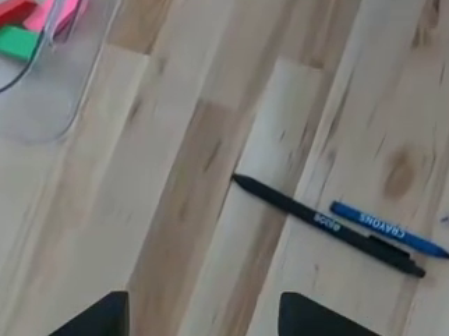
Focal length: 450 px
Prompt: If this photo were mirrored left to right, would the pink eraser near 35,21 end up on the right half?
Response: yes

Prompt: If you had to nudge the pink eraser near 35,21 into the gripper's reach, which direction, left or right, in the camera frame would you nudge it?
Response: right

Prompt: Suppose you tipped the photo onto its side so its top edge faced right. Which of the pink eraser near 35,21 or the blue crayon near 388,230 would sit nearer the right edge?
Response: the pink eraser

